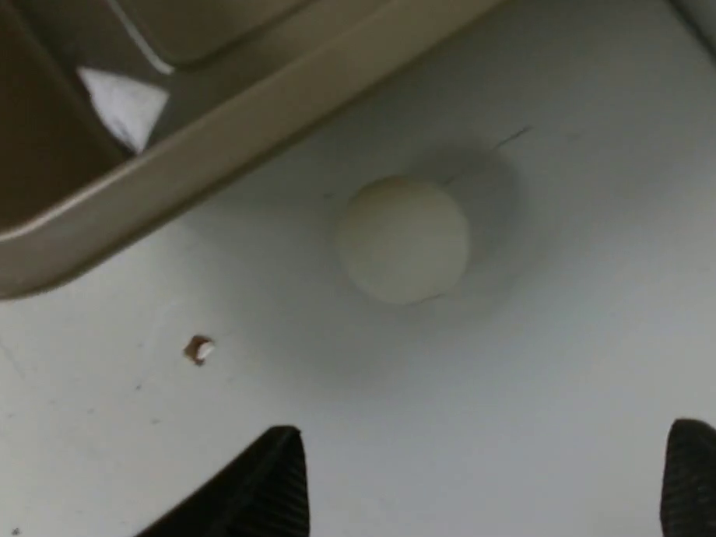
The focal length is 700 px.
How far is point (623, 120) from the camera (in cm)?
24.1
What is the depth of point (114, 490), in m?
0.223
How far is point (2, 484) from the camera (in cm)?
22.1
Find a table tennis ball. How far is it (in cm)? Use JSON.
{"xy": [401, 236], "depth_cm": 23.2}
